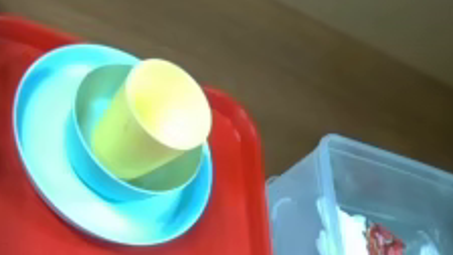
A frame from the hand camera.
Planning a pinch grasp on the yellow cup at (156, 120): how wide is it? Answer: About 0.067 meters
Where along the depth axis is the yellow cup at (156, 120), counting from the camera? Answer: About 0.480 meters
